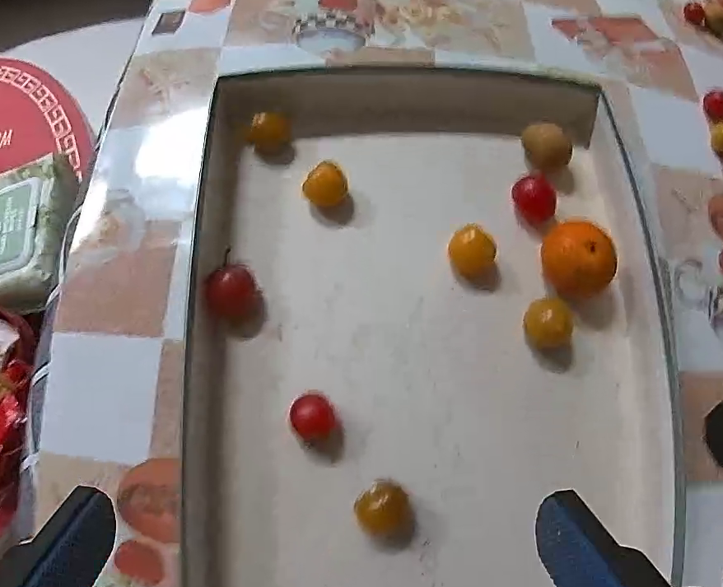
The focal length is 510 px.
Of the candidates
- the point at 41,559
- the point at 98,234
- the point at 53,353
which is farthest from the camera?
the point at 98,234

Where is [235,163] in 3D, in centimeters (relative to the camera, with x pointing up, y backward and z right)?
(7.0, -26.0, -6.6)

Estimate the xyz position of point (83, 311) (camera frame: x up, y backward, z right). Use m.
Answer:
(-0.007, -0.236, -0.144)

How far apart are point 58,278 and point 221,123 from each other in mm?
123

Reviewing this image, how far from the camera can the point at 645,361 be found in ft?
0.709

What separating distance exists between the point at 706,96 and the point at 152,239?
374 millimetres

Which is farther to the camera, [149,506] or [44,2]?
[44,2]

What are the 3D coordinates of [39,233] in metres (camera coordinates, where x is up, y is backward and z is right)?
(0.062, -0.397, -0.292)

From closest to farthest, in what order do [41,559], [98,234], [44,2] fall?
[41,559] → [98,234] → [44,2]

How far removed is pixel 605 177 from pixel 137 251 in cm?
25.5

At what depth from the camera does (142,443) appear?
0.215 m

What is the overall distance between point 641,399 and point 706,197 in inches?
5.87

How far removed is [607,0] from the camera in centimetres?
32.0

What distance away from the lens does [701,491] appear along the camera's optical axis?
0.694ft

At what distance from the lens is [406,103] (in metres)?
0.265

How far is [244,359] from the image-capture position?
22.5 centimetres

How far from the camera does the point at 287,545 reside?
197 millimetres

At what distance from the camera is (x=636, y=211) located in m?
0.224

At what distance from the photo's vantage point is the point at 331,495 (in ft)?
0.670

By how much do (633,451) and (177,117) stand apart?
0.305m

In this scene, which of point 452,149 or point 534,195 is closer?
point 534,195

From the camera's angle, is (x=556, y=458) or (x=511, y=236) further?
(x=511, y=236)

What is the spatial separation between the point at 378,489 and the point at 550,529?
0.328ft
